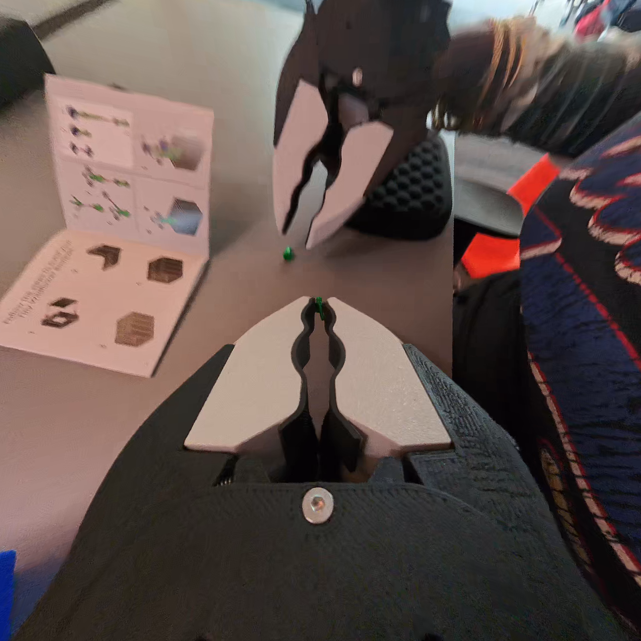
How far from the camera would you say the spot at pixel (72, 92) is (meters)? 0.187m
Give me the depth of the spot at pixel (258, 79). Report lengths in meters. 0.368m
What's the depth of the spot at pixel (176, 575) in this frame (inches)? 1.6in
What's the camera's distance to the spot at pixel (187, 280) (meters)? 0.207m
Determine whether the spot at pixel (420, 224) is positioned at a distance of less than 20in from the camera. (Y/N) Y
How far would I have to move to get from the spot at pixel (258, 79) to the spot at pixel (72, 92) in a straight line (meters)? 0.263m
